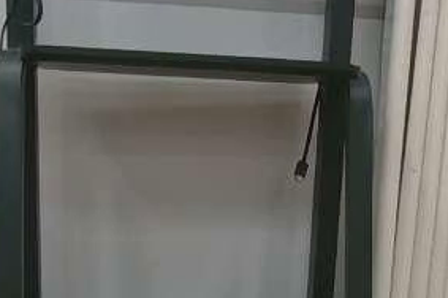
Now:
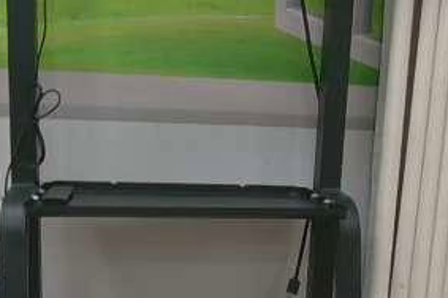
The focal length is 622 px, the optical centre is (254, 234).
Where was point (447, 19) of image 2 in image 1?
out of view
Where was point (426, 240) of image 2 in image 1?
[439, 120]
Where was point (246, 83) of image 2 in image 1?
out of view
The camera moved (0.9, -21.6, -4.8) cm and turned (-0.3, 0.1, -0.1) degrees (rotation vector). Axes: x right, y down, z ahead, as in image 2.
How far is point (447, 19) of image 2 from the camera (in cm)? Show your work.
Same point in image 1: out of view, so can't triangulate
Estimated depth ~ 106.7 cm
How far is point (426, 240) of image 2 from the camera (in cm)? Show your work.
Same point in image 1: (439, 120)
Lens distortion: small
Corrected for the turn = (439, 120) rotated by (0.3, -0.1, 0.1) degrees = (438, 117)
Shift in y = 117 - 240 = -123 px
Pixels from centre = 117 - 234 = -117 px
Depth = (focal length * move down - pixels from centre * move ahead) / shift = (622 * (-21.6) - (-117) * (-4.8)) / (-123) = (-13435.2 - 561.6) / (-123) = -13996.8 / (-123) = 113.8 cm
